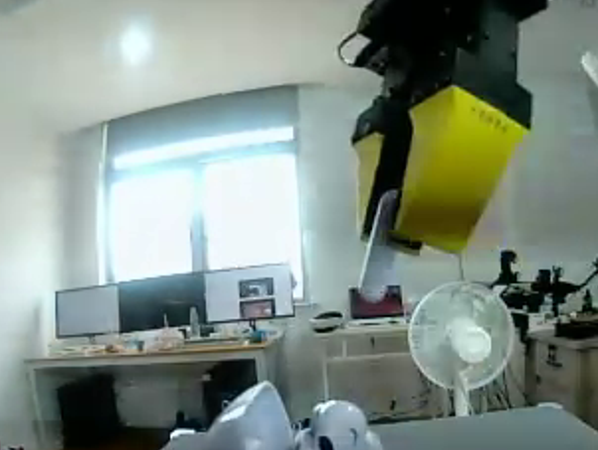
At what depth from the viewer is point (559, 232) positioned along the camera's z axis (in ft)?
8.61

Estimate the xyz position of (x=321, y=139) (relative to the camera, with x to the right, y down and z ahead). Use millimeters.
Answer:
(153, -621, 2976)

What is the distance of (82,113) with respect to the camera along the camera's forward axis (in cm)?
292.7

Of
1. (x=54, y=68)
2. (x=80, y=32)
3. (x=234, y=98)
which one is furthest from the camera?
(x=234, y=98)

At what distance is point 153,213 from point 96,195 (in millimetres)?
533

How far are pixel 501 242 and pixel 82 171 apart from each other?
329.9 centimetres

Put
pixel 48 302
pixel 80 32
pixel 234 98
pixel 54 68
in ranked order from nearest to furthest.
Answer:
1. pixel 80 32
2. pixel 54 68
3. pixel 48 302
4. pixel 234 98

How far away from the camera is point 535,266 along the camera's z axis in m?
2.62

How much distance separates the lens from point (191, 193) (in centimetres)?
313.9

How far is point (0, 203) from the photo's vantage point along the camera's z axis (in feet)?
7.63

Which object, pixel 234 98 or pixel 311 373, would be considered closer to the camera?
pixel 311 373

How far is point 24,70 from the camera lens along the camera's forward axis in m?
2.25

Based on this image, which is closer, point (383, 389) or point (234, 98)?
point (383, 389)

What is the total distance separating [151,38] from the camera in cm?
232.8

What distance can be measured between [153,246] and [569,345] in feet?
9.29

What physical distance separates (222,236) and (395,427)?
2.56 metres

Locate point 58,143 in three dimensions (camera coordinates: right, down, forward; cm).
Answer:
(-195.0, -78.3, 299.4)

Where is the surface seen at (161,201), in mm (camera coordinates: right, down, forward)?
(-1072, -225, 3169)

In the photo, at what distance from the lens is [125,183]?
3238 mm

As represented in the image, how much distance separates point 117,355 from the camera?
2.16 metres

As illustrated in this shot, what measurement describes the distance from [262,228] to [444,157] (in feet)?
9.64

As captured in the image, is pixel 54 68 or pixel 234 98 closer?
pixel 54 68

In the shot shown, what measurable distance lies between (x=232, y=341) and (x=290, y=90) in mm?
1914
